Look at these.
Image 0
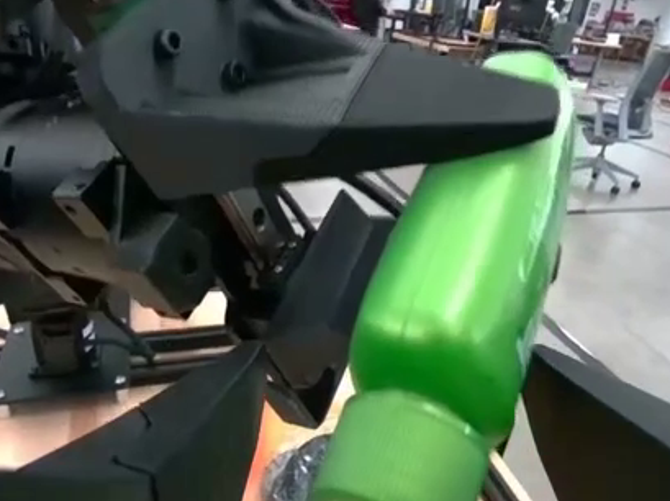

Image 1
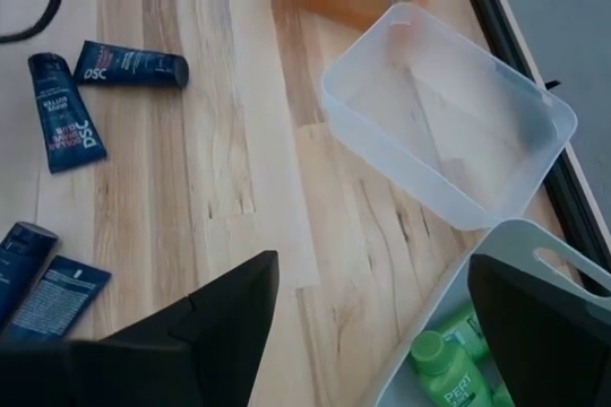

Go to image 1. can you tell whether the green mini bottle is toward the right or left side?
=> Right
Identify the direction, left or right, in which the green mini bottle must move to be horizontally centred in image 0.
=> Left
